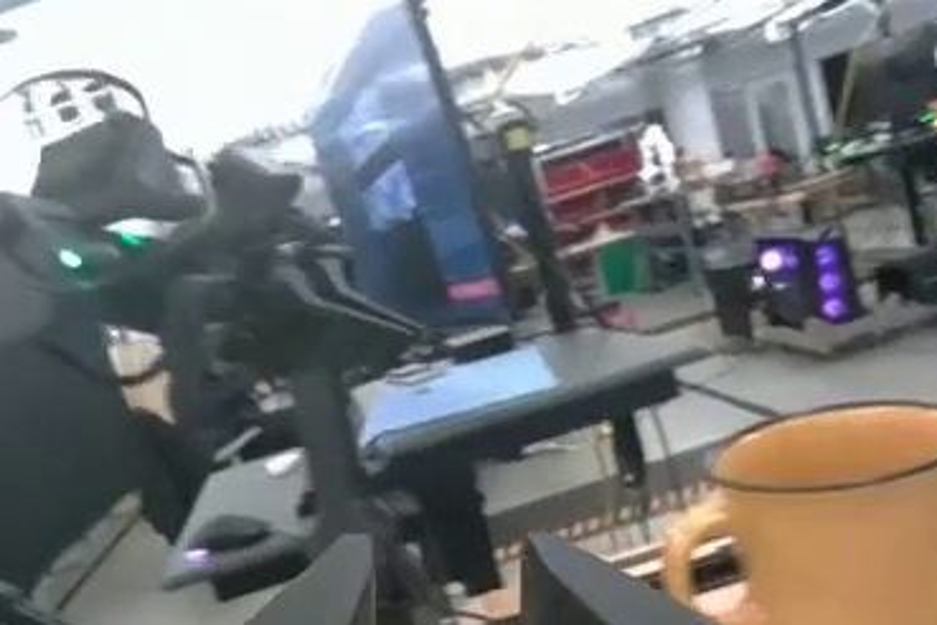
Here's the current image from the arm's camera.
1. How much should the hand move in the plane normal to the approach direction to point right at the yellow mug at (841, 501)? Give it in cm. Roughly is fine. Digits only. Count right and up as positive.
[+19, -9]
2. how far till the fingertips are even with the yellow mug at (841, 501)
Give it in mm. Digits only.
208
